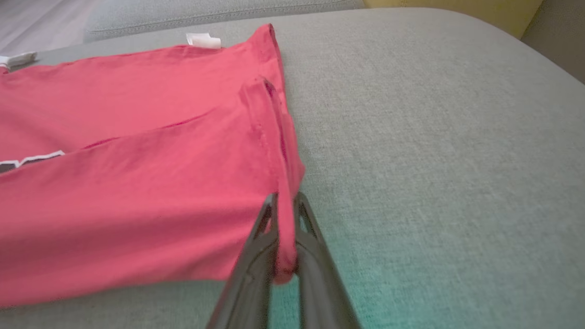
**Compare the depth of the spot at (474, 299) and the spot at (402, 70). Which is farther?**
the spot at (402, 70)

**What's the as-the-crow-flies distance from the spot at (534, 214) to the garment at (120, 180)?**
224 millimetres

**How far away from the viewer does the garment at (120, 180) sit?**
132 millimetres

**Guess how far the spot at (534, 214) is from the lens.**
139 millimetres

